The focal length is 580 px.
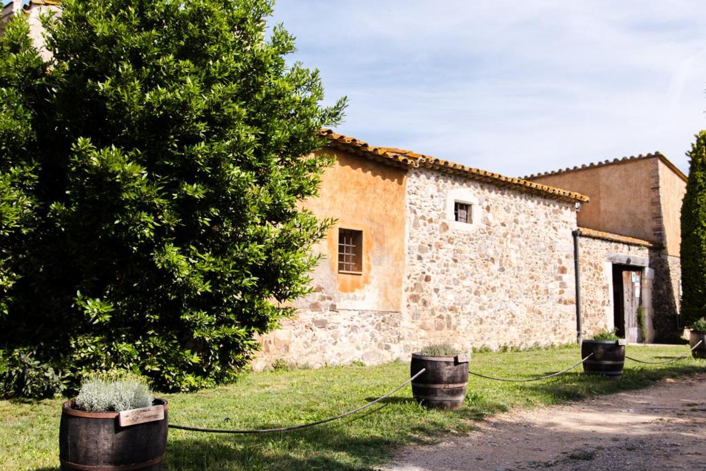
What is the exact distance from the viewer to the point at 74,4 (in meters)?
8.20

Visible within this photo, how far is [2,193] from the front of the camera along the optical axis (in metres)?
7.40

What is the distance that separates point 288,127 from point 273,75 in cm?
81

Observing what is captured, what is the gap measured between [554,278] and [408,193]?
5.69 metres

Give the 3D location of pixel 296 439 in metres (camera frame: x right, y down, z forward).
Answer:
(-0.55, 2.04, 5.75)

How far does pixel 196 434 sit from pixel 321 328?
17.2ft

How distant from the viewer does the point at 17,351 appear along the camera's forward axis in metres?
7.80

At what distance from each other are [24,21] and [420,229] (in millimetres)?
7971

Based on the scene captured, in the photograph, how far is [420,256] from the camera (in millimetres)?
12994

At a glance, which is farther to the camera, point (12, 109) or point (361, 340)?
point (361, 340)

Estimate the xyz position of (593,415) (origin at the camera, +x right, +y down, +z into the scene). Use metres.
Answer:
(3.12, 2.34, 7.18)

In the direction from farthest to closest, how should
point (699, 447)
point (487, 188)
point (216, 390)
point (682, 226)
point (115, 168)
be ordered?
point (682, 226) > point (487, 188) > point (216, 390) > point (115, 168) > point (699, 447)

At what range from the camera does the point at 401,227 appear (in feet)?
41.5

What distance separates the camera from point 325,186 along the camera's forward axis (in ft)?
37.5

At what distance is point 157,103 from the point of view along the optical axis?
774 cm

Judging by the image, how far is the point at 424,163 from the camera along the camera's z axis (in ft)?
42.9

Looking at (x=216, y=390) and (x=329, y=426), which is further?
(x=216, y=390)

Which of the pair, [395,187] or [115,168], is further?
[395,187]

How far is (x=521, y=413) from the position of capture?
7345mm

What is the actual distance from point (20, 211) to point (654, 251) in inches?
712

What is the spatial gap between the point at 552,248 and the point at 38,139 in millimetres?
12525

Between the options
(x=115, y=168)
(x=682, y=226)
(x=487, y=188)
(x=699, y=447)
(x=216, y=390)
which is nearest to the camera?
(x=699, y=447)

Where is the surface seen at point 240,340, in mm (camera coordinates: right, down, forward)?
(-1642, 1562, 8656)
